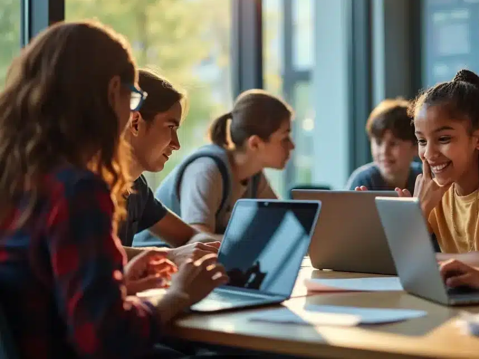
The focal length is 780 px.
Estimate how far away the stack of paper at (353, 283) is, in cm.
171.5
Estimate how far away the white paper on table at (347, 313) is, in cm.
138.0
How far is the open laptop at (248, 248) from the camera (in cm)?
162.2
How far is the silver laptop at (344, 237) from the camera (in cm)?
192.4
